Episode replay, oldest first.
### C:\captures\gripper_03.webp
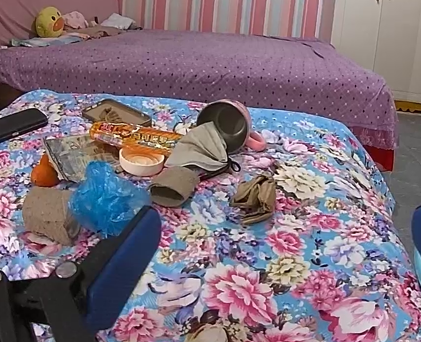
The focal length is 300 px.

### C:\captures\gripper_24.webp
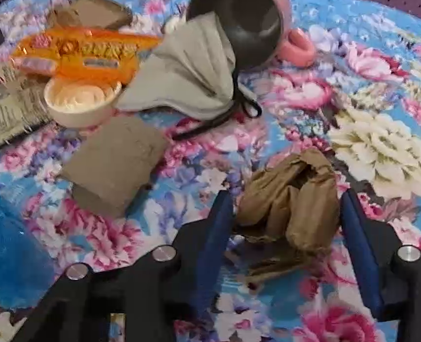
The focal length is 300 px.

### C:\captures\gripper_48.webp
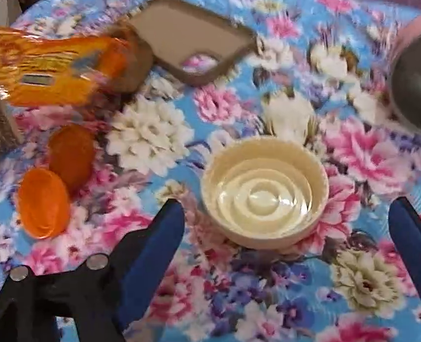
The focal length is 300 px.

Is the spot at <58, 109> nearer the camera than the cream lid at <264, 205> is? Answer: no
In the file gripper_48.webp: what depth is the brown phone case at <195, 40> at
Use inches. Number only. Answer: 9.5
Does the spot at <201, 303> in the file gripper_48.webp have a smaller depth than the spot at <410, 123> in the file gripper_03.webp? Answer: yes
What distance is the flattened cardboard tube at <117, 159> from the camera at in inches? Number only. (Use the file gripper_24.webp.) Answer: 5.8
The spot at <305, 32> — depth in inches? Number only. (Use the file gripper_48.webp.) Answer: 9.0
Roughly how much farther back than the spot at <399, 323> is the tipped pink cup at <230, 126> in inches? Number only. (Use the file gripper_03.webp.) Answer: 10.2
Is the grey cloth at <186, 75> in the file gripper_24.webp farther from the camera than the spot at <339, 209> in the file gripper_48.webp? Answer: yes
